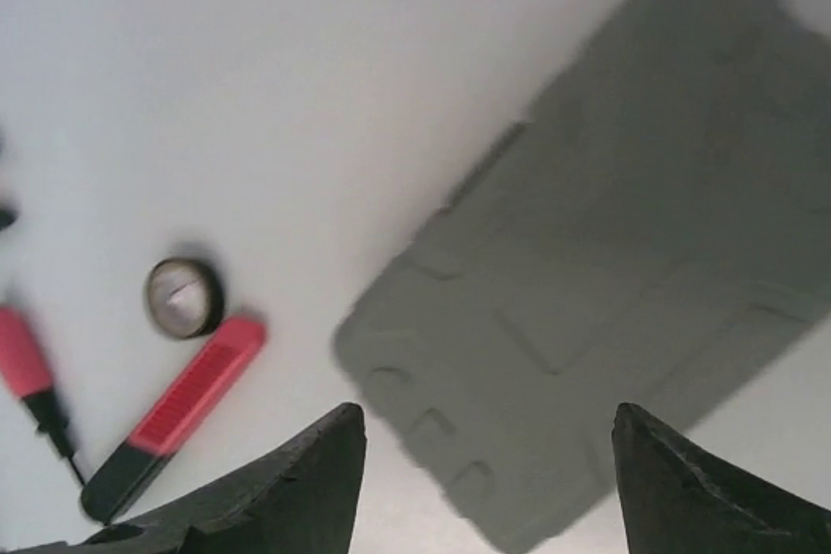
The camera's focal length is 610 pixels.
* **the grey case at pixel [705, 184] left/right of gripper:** right
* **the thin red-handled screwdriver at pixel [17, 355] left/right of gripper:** left
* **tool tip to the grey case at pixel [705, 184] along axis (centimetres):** 7.9
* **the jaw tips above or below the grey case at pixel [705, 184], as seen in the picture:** below
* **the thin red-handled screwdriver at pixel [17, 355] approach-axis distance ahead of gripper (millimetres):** 134
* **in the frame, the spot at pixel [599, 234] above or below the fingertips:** above
